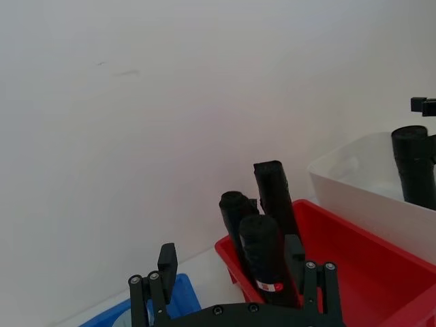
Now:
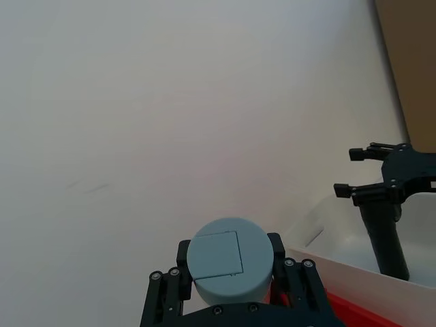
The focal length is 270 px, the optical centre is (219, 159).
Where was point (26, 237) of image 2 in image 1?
[56, 108]
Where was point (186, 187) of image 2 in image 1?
[217, 94]
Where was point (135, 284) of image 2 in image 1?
[153, 179]
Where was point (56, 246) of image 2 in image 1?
[83, 124]
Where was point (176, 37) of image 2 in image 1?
out of view
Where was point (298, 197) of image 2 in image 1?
[333, 134]
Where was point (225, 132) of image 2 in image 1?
[268, 44]
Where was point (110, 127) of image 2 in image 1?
[146, 12]
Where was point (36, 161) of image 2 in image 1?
[70, 32]
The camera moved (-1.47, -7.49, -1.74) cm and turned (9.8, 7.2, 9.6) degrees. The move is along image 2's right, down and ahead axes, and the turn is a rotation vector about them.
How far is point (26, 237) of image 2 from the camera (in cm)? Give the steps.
Match in image 1: (56, 108)
Lens distortion: small
Corrected for the turn = (56, 108) rotated by (-9.8, -7.2, -9.6) degrees = (5, 185)
Parallax in y = 185 - 237 = -52 px
Pixels from centre = 185 - 159 = 26 px
Depth = (focal length * move down - pixels from centre * move ahead) / parallax = (270 * (-7.49) - 26 * (-1.74)) / (-52) = (-2022.3 - (-45.24)) / (-52) = -1977.06 / (-52) = 38.0 cm
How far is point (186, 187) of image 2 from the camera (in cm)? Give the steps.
Match in image 1: (217, 94)
Lens distortion: small
Corrected for the turn = (217, 94) rotated by (-9.8, -7.2, -9.6) degrees = (177, 145)
Parallax in y = 145 - 187 = -42 px
Pixels from centre = 145 - 159 = -14 px
Depth = (focal length * move down - pixels from centre * move ahead) / parallax = (270 * (-7.49) - (-14) * (-1.74)) / (-42) = (-2022.3 - 24.36) / (-42) = -2046.66 / (-42) = 48.7 cm
